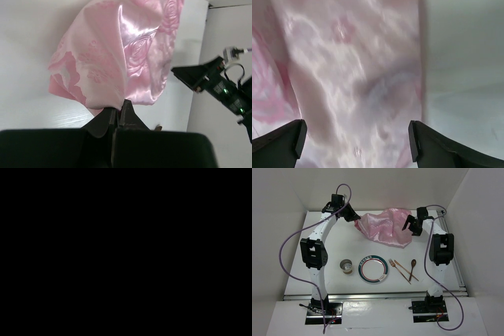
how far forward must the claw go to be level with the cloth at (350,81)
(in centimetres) 5.7
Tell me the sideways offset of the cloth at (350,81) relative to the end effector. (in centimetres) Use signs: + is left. 0.8
